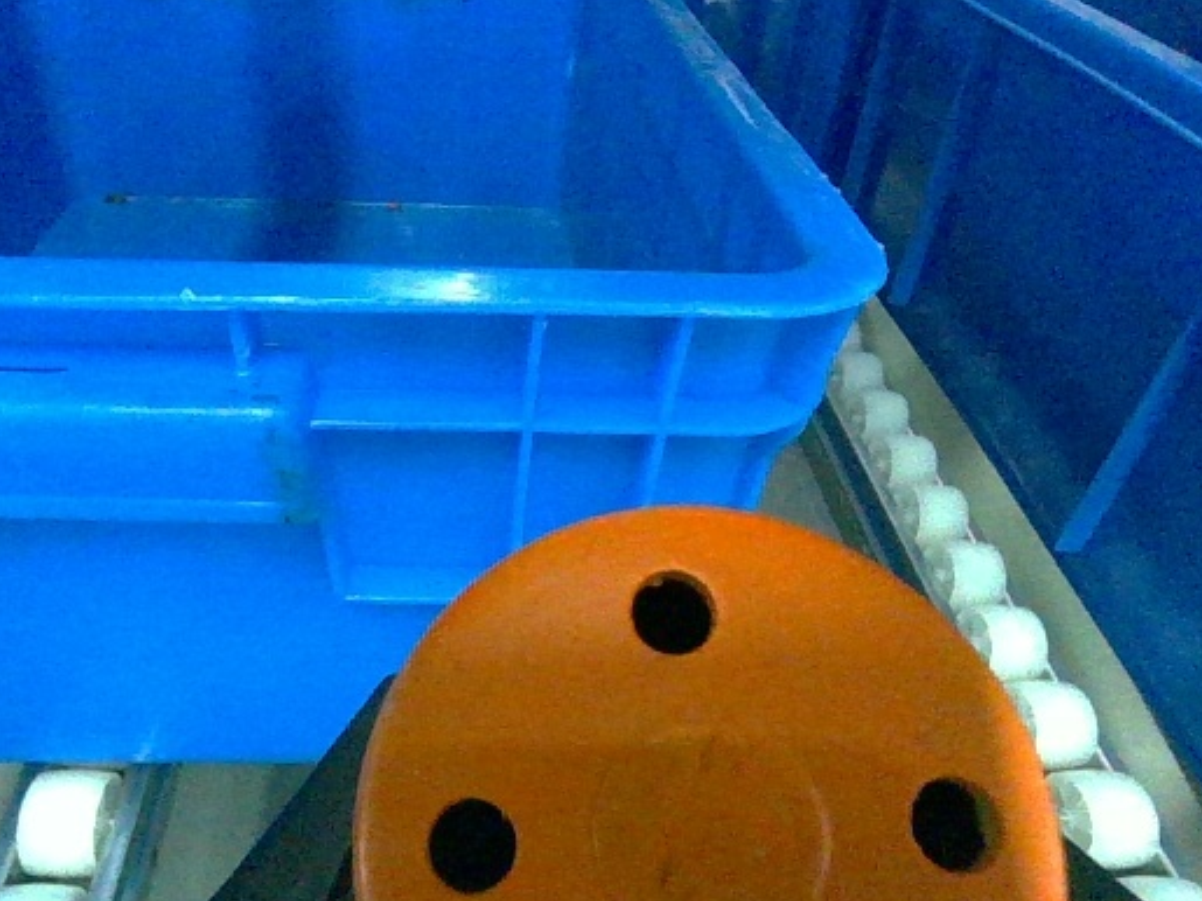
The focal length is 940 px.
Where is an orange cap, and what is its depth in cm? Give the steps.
Pixel: (708, 769)
Endpoints: (358, 788), (1049, 788)
Size in the image = 1049 − 358 = 691 px
Real size ≈ 4.8 cm
Depth = focal length × real size ÷ size in the image = 940 × 4.8 ÷ 691 = 6.5 cm
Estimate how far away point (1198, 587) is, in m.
0.293
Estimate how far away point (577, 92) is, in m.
0.493
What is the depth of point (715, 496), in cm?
18.3
